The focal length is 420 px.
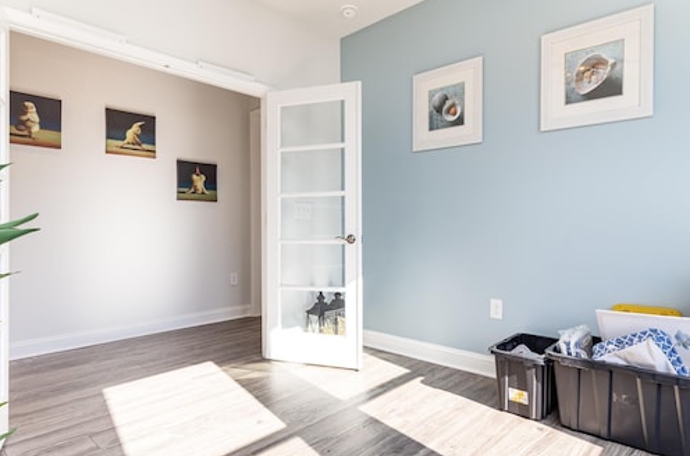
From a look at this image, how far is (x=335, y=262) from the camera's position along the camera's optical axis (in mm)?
2954

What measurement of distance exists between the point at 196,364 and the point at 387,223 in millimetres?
1687

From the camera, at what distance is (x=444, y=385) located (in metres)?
2.49

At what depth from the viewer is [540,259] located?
7.82 ft

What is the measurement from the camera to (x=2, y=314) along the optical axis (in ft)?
6.56

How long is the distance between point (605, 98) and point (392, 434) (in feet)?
6.58

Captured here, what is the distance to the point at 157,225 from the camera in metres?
4.06

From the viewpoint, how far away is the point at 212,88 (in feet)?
14.4

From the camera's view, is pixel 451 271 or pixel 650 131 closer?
pixel 650 131

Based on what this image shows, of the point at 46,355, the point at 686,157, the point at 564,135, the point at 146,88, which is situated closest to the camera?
the point at 686,157

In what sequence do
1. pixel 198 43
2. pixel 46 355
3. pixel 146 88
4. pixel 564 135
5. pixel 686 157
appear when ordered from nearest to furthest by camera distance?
pixel 686 157
pixel 564 135
pixel 198 43
pixel 46 355
pixel 146 88

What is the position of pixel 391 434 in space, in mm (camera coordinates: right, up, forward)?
(224, -961, 1950)

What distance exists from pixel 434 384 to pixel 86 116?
3419 millimetres

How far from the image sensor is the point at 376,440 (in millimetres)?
1907

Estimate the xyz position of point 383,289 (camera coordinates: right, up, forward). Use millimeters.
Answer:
(313, -488, 3307)

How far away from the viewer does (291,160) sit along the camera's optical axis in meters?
3.10

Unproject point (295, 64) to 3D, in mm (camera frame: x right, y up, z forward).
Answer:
(-367, 1267, 3330)

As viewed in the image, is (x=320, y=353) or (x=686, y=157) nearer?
(x=686, y=157)

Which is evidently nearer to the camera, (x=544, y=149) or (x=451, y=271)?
(x=544, y=149)

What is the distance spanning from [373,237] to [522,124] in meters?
1.42

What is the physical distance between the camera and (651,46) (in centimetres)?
195

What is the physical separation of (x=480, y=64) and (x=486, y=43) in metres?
0.13

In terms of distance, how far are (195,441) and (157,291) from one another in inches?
92.0
